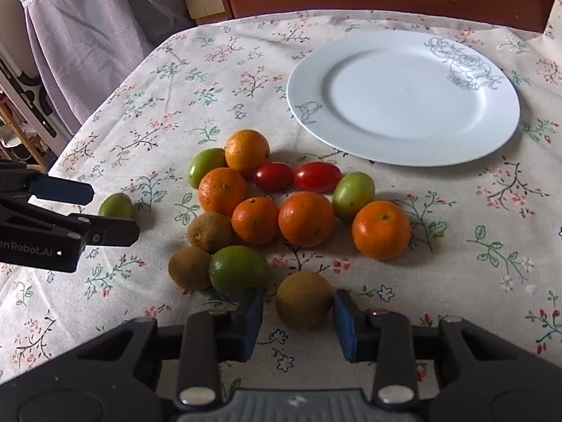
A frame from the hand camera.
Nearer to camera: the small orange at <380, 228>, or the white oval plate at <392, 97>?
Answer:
The small orange.
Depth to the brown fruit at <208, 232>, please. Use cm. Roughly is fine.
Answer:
Estimated at 19 centimeters.
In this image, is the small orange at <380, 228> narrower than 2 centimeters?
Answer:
no
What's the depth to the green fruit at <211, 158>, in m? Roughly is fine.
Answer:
Roughly 0.23 meters.
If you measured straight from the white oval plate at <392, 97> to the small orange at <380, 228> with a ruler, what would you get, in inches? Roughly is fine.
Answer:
It comes to 6 inches.
